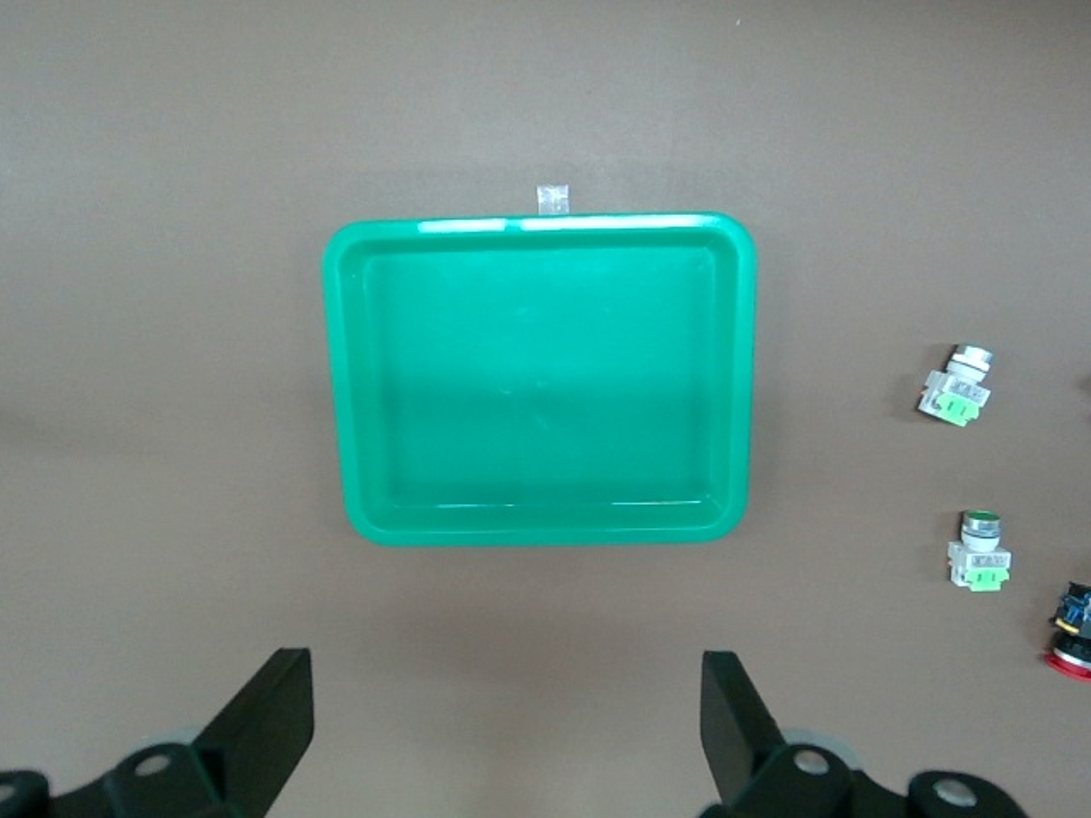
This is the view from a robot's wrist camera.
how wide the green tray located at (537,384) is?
Roughly 331 mm.
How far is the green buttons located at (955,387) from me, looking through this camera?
The camera is 523 mm from the green buttons located at (955,387).
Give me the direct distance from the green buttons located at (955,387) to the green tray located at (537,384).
Straight line: 335 mm.
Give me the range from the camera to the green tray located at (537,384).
Its depth is about 551 mm.
